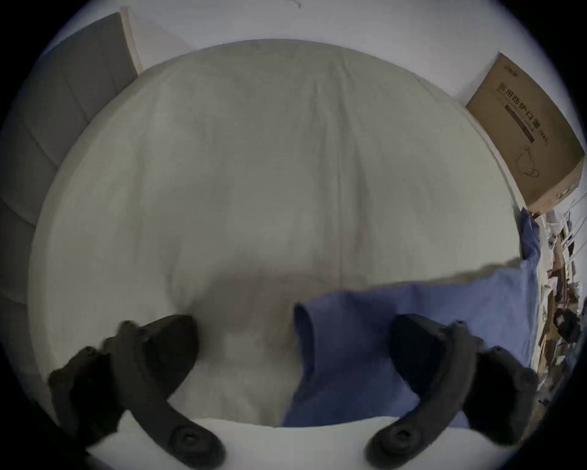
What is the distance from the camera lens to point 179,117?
0.362 feet

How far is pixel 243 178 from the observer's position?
0.090 meters

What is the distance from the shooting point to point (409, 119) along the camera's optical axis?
141 mm

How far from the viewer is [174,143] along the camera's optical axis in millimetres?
98

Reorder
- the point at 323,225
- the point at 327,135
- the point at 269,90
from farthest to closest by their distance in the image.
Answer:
the point at 269,90 > the point at 327,135 > the point at 323,225

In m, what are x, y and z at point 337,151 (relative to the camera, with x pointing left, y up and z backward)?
(-0.028, 0.056, -0.103)

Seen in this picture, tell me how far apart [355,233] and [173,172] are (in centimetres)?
11.5

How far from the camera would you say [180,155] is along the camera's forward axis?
0.307ft

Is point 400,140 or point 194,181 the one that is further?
point 400,140

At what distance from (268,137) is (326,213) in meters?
0.065

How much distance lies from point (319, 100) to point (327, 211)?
0.119 meters

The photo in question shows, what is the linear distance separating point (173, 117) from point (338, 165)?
15.4cm

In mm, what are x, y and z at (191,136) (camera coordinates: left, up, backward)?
(75, 74, -101)

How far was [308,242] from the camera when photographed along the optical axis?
8.1cm

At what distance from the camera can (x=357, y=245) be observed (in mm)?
82

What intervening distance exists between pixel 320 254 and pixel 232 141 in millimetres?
91

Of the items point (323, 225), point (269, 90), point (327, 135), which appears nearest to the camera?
point (323, 225)

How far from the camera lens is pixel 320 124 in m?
0.113

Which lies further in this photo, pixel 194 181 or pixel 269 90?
pixel 269 90

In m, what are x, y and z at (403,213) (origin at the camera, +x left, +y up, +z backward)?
(-0.067, 0.014, -0.092)

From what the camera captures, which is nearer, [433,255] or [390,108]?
[433,255]

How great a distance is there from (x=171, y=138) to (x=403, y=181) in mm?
176

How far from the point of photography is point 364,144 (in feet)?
0.358
